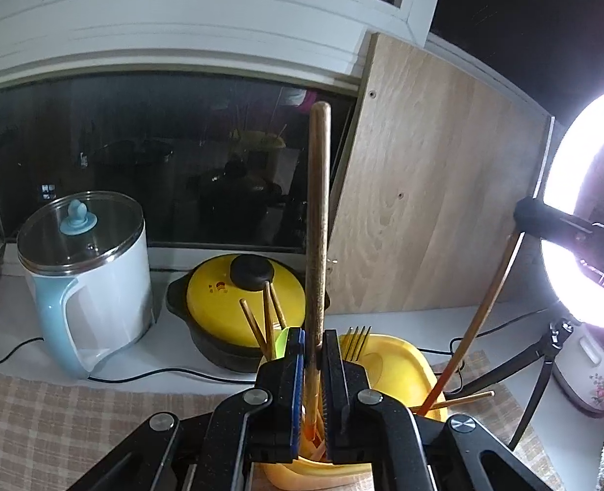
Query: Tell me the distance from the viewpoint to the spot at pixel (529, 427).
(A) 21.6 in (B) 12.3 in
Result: (B) 12.3 in
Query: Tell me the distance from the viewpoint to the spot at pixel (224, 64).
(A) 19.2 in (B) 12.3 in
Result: (B) 12.3 in
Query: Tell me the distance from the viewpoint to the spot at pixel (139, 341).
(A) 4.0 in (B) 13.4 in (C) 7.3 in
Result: (B) 13.4 in
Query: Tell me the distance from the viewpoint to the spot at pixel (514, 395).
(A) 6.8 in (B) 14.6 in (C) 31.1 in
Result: (B) 14.6 in
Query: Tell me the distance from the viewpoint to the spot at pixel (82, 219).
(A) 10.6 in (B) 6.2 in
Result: (A) 10.6 in
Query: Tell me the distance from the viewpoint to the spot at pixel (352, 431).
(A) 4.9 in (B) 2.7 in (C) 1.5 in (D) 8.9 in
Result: (B) 2.7 in
